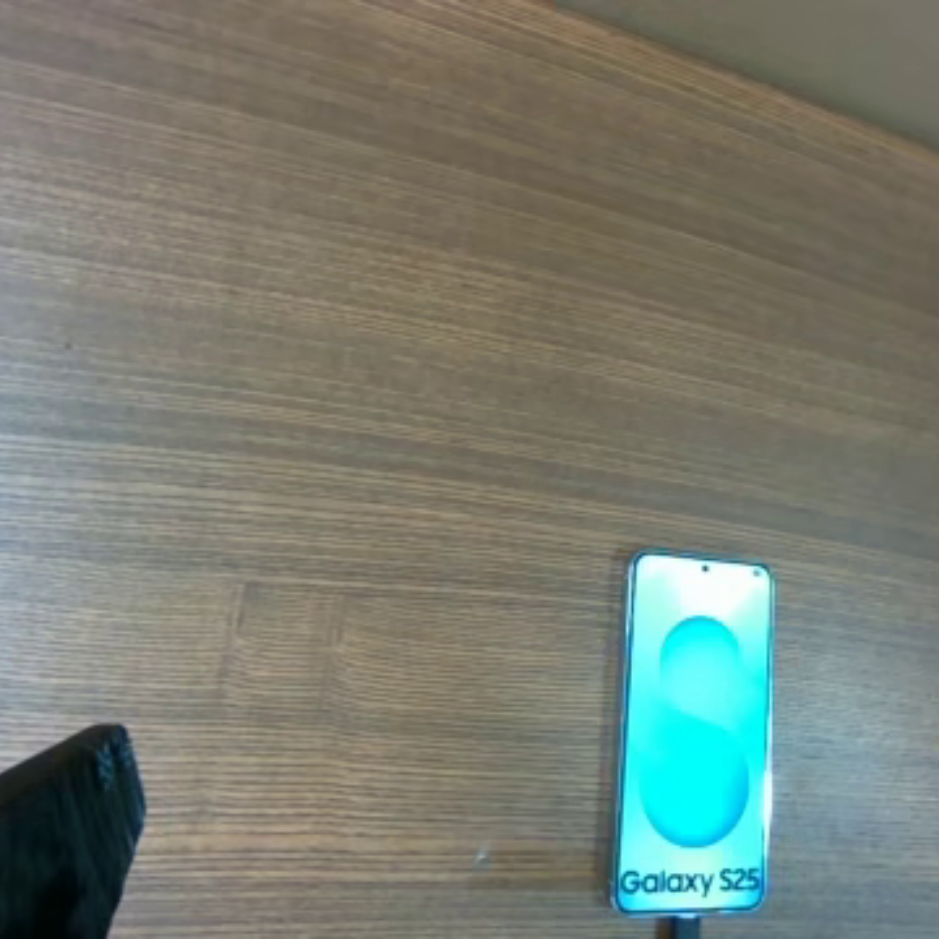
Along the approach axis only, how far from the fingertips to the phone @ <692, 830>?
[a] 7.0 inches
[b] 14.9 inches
a
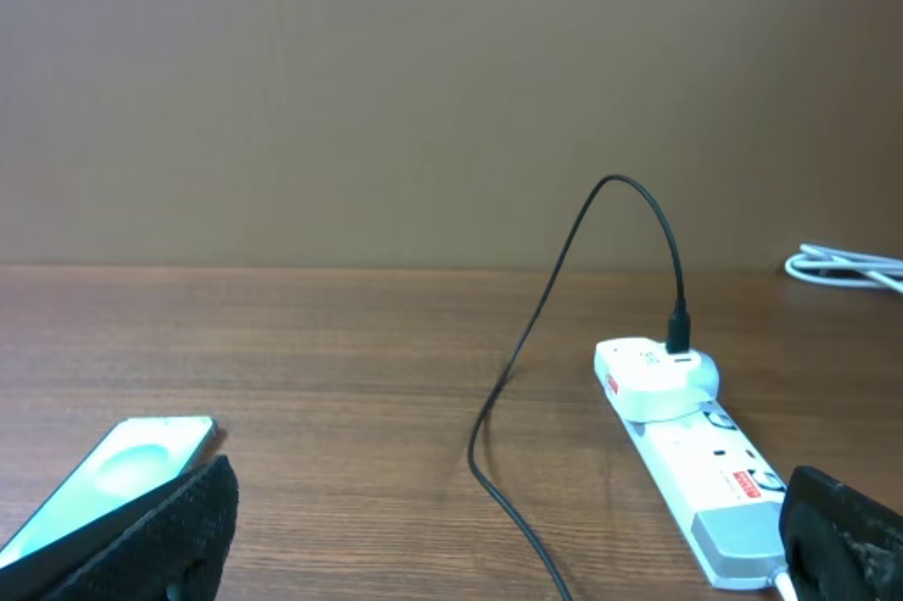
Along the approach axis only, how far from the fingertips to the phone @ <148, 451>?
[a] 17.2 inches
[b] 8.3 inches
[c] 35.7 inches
b
